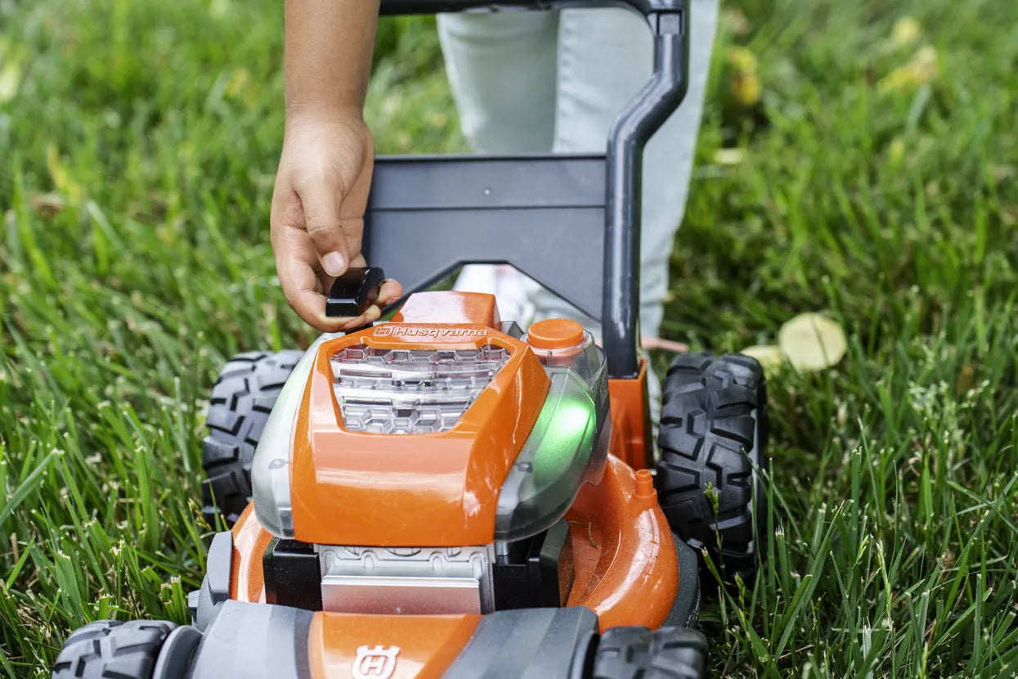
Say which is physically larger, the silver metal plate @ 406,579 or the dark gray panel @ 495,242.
dark gray panel
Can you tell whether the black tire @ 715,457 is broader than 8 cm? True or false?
False.
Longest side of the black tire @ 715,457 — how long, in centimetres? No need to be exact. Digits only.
12
